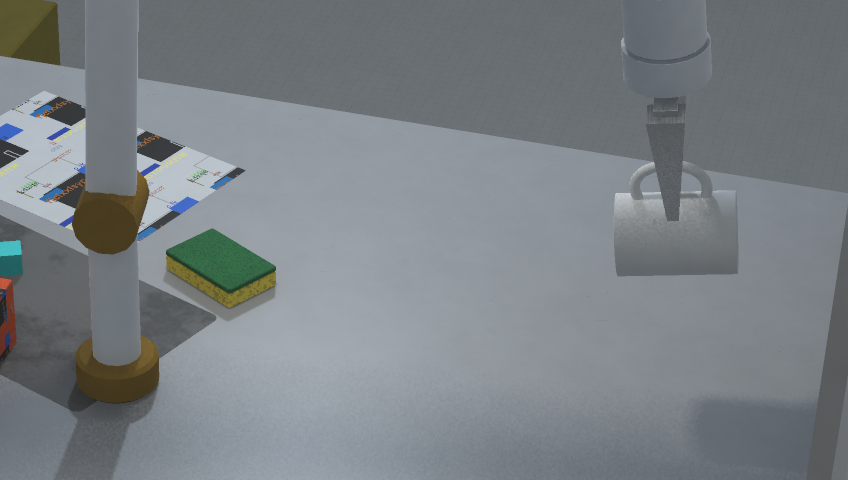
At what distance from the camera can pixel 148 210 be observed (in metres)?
2.62

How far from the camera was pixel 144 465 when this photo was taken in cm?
224.3

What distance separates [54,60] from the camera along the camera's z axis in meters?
4.49

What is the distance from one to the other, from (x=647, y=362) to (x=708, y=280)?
17.0 cm

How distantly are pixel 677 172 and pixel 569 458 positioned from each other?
1.053ft

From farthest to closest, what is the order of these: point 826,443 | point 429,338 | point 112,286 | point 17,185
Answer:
point 17,185
point 429,338
point 112,286
point 826,443

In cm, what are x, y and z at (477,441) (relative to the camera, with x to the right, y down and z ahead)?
(5.1, 19.1, 229.2)

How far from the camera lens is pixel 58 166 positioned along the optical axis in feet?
8.82

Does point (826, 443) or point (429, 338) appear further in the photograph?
point (429, 338)

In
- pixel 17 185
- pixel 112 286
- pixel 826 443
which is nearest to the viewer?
pixel 826 443

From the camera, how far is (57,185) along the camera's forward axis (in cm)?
265.3

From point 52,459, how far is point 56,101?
67.6 cm

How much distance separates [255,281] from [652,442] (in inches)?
17.82

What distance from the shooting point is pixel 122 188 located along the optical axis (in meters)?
2.21

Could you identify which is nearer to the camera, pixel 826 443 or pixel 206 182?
pixel 826 443

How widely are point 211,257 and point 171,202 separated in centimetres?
15.5

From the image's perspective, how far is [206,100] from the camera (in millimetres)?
2825

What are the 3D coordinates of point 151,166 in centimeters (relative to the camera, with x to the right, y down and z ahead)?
(-30.3, -8.2, 269.4)

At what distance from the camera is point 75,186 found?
2653 mm

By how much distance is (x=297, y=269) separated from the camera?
2.53 metres

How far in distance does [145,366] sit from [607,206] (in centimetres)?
60.0

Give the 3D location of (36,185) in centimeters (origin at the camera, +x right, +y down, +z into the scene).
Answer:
(-42.4, -6.0, 265.2)
